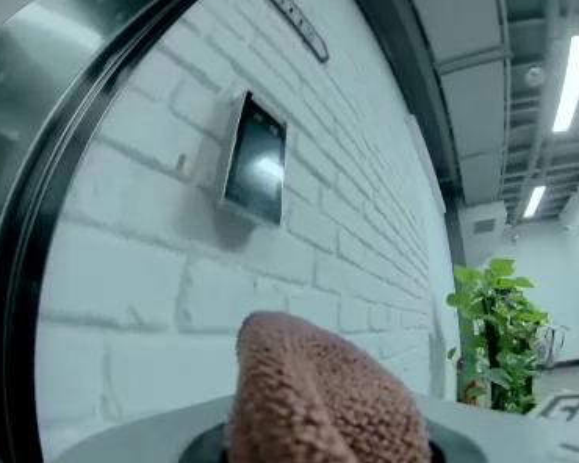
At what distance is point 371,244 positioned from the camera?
0.532 meters

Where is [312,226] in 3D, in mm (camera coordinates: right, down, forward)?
(34, -9, 359)

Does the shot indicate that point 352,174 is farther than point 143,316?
Yes

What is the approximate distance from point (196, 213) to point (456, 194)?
4143 mm

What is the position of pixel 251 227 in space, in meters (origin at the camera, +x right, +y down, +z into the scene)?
(-0.043, -0.005, 0.266)

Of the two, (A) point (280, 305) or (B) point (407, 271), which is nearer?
(A) point (280, 305)

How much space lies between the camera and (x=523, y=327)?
0.814m

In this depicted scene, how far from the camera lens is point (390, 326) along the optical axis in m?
0.530

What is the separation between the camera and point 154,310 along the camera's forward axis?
0.167m

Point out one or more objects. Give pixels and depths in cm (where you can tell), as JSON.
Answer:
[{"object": "plant", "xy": [503, 327], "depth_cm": 90.8}, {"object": "keypad", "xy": [255, 161], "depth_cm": 25.4}, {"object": "reddish-brown cloth", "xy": [329, 452]}]

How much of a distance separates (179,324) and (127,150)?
148 mm

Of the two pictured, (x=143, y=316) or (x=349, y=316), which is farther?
(x=349, y=316)

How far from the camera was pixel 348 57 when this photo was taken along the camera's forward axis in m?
0.743

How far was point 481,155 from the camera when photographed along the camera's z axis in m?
2.203

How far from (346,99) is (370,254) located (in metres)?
0.434

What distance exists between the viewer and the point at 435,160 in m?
2.852

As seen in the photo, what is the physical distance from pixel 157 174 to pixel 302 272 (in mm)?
207

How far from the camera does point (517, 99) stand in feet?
5.922
